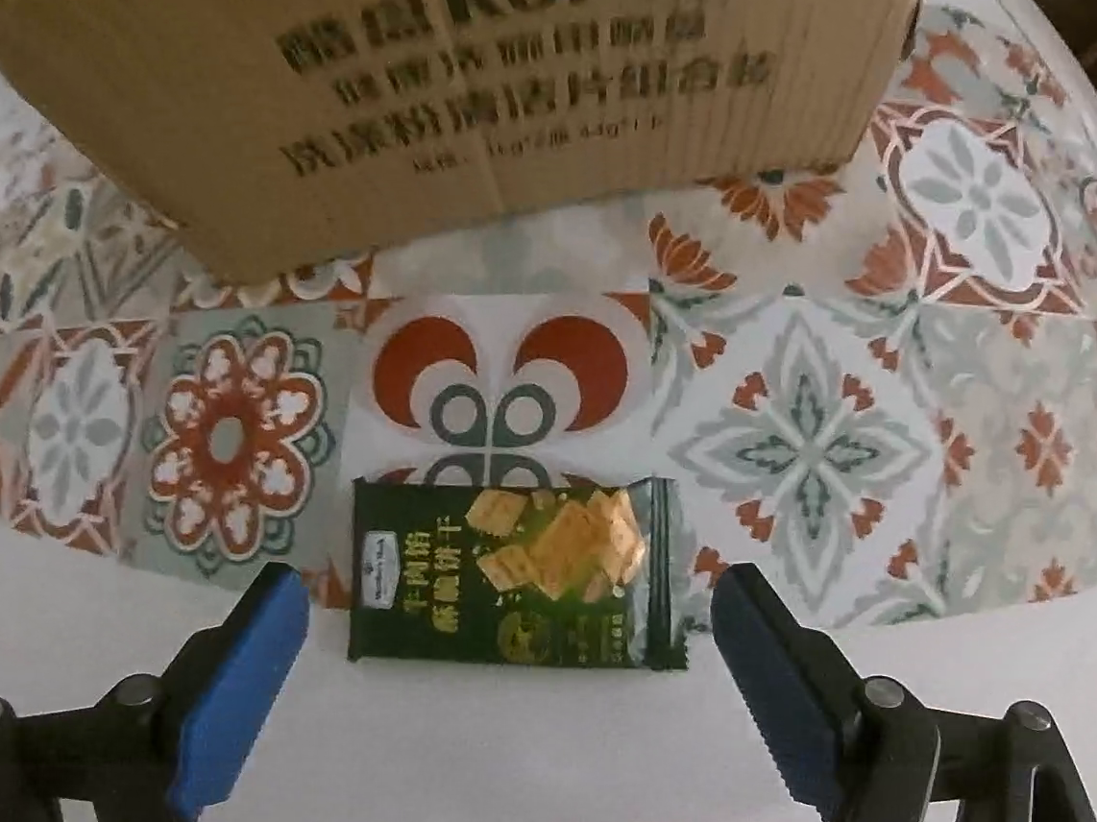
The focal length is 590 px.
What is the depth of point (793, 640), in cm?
8.2
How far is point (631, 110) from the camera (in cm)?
14.3
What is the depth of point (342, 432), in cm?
17.5
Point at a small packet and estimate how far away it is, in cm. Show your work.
Pixel: (503, 575)
Endpoints: (355, 573), (670, 573)
Size in the image = 670 − 355 = 315 px
Actual size ≈ 8.2 cm
Depth = focal length × actual size / size in the image = 590 × 8.2 / 315 = 15.4 cm
